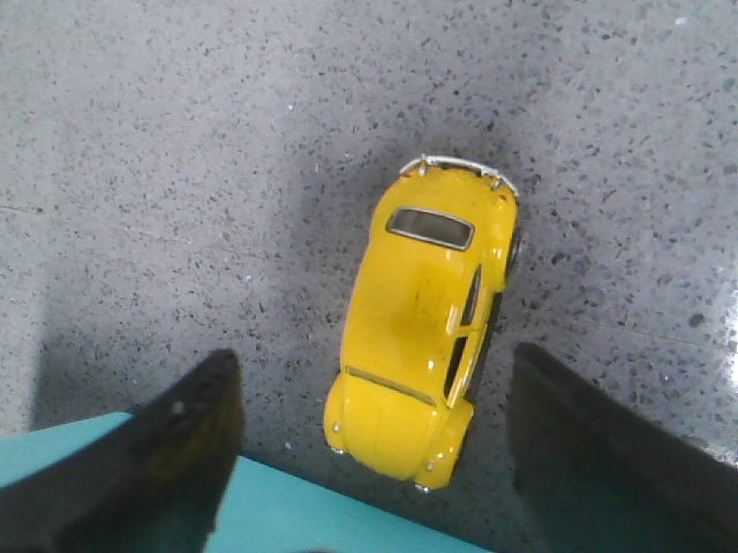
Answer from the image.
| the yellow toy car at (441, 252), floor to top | 38 millimetres |
